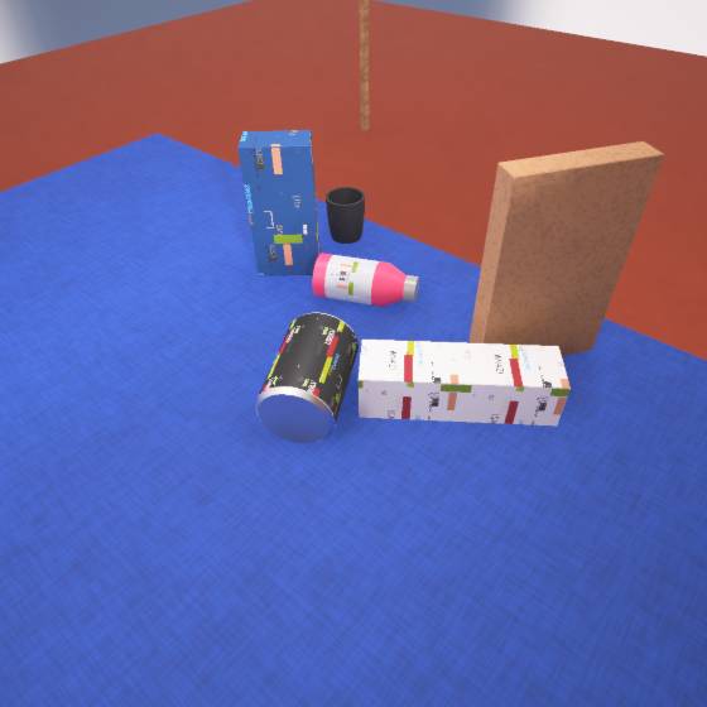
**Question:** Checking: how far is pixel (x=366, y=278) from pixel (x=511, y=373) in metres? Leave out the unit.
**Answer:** 0.208

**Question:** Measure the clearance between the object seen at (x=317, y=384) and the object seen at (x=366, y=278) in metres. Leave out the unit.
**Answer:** 0.092

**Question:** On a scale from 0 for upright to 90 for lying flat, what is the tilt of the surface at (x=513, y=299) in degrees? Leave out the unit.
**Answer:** 0

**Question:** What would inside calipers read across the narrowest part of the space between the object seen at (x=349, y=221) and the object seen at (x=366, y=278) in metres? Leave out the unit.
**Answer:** 0.082

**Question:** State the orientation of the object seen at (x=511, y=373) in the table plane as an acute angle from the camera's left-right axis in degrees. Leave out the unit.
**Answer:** 4

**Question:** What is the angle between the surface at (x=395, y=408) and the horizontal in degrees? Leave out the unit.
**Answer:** 90

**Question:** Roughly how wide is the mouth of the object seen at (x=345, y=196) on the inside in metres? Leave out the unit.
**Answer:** 0.045

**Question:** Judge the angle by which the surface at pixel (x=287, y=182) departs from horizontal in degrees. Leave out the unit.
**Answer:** 90

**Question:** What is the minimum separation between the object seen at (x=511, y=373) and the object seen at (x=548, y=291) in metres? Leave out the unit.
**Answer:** 0.009

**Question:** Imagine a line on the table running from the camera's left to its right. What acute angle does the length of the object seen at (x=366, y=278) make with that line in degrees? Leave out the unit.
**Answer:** 16

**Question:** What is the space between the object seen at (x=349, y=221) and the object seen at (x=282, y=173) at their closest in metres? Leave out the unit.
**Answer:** 0.036

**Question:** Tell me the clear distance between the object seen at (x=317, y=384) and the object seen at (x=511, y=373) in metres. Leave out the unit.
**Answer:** 0.005

